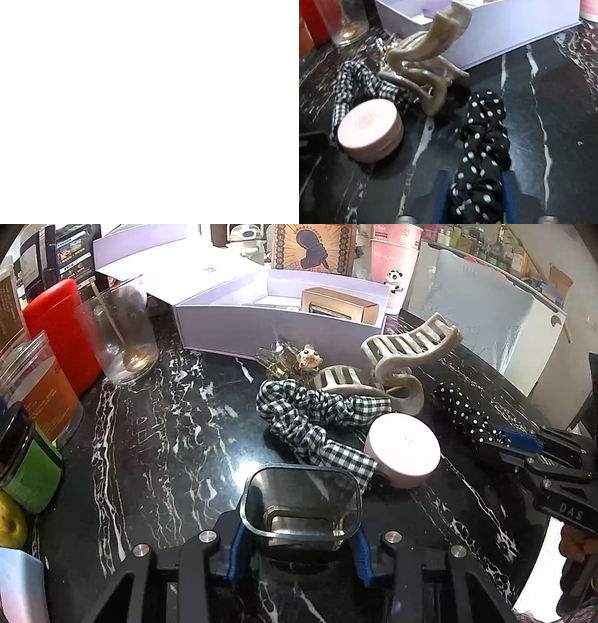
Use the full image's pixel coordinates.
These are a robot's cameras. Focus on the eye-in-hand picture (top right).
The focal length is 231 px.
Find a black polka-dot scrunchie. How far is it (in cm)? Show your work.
Location: (483, 160)
Edge pixels: (455, 171), (501, 176)
Size in the image = sqrt((501 - 455)^2 + (176 - 171)^2) = 46 px
Actual size ≈ 2.5 cm
Depth = focal length * actual size / size in the image = 231 * 2.5 / 46 = 12.6 cm
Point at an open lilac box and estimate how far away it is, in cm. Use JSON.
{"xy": [518, 26], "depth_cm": 22.7}
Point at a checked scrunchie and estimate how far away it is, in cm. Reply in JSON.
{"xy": [357, 85], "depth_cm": 20.3}
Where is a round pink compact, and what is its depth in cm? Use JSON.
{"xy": [370, 132], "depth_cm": 14.4}
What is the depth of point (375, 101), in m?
0.17
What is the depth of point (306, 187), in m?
0.14
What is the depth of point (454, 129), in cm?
16.7
